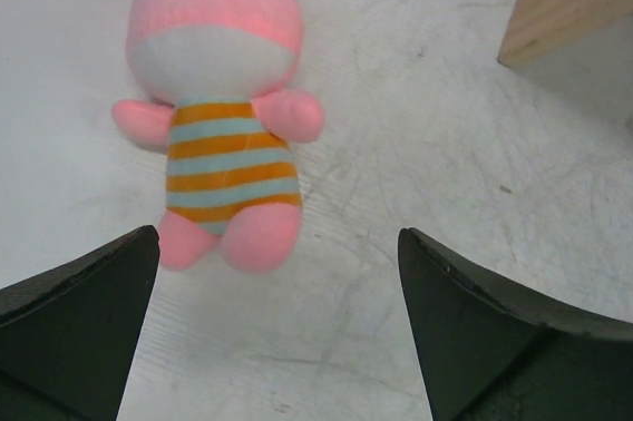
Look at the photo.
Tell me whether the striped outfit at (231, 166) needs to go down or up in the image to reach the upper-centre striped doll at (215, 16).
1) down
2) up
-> 2
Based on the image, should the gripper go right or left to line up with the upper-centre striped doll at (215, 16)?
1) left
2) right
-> 1
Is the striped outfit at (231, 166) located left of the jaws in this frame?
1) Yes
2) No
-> 1
